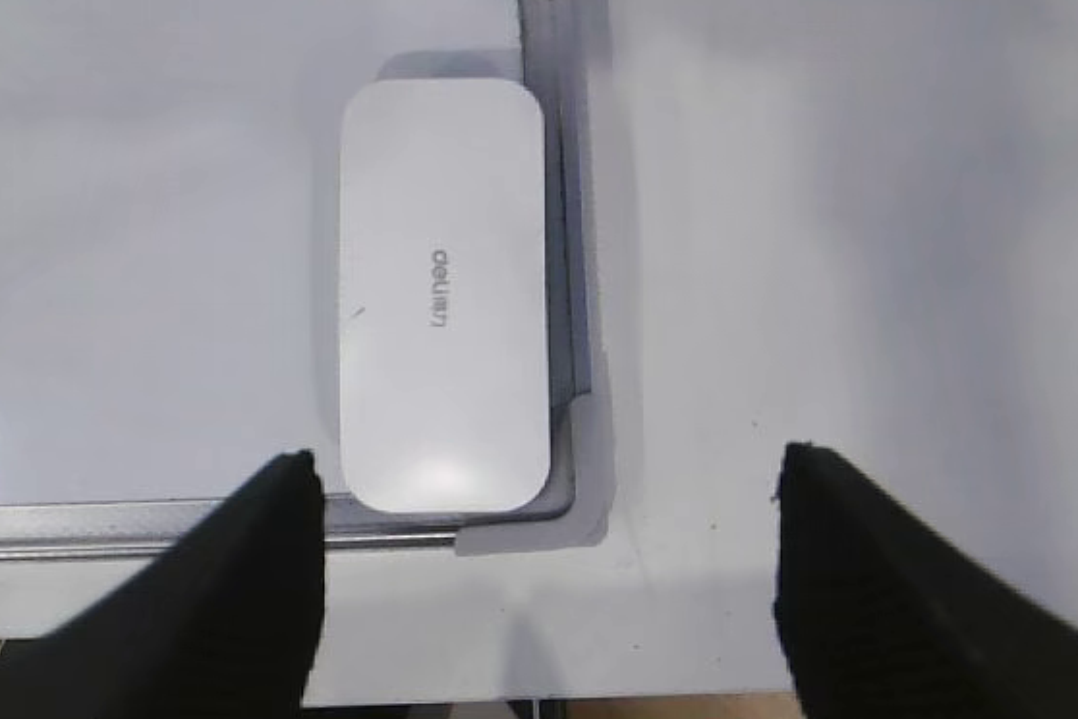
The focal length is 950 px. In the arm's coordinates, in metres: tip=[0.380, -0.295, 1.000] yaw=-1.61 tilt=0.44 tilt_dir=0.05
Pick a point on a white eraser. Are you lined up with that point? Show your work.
White eraser: pixel (445, 412)
Spot straight below the gripper: (559, 399)
Gap right in the picture ≈ -0.033 m
Gap up in the picture ≈ -0.001 m
Picture right, in the arm's axes = (cos(yaw), sin(yaw)) = (cos(-1.61), sin(-1.61)) = (-0.039, -0.999)
Picture up, in the arm's axes = (-sin(yaw), cos(yaw)) = (0.999, -0.039)
Move = gap right * picture right + gap up * picture up = -0.033 * (-0.039, -0.999) + (-0.001) * (0.999, -0.039) = (0.000, 0.033) m
Goal = tip + move = (0.380, -0.295) + (0.000, 0.033) = (0.380, -0.262) m
Distance to move = sqrt(0.000^2 + 0.033^2) = 0.033 m
Lined up (within 0.02 m)? 0.033 >= 0.02, so no
